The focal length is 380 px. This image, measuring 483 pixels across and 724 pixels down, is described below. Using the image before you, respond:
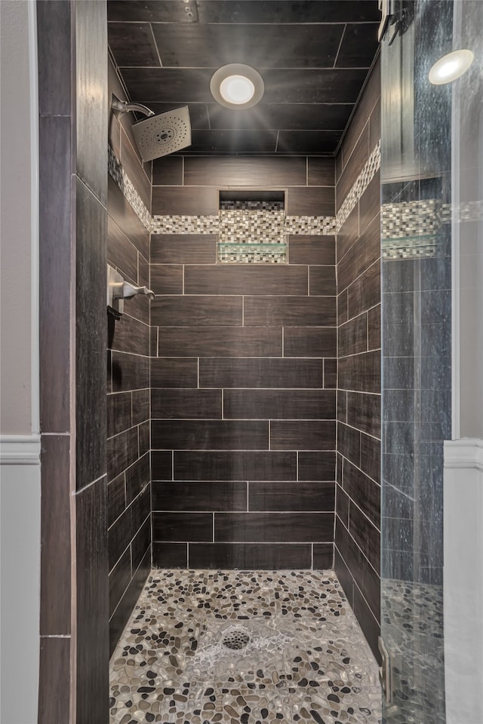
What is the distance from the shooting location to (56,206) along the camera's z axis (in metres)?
0.70

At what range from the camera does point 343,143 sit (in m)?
2.06

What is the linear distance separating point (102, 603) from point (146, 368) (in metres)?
1.37

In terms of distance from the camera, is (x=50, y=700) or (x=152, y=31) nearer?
(x=50, y=700)

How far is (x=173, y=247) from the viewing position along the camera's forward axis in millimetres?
2178

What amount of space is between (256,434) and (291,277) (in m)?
0.93

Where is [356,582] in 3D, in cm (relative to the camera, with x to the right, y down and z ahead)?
(52, 100, 173)

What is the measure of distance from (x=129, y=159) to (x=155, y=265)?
21.9 inches

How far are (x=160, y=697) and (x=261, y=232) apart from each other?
7.04 ft

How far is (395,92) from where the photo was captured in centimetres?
81

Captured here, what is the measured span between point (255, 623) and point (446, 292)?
1.66 m

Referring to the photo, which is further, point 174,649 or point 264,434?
point 264,434

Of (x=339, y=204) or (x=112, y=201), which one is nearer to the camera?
(x=112, y=201)

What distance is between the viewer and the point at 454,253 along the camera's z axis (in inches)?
23.5

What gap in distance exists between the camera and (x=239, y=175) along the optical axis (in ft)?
7.16

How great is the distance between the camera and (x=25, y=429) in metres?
0.70

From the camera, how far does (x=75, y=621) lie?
70 centimetres

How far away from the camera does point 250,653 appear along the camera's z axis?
1495mm

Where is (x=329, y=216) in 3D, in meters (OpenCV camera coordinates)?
(0.51, -0.84, 2.20)

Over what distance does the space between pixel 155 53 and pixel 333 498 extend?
2294 millimetres

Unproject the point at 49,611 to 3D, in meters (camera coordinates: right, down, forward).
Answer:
(-0.35, 0.46, 0.70)

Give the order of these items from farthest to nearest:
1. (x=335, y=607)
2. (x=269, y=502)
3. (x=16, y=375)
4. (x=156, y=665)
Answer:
1. (x=269, y=502)
2. (x=335, y=607)
3. (x=156, y=665)
4. (x=16, y=375)

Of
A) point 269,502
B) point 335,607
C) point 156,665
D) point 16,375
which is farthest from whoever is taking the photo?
point 269,502
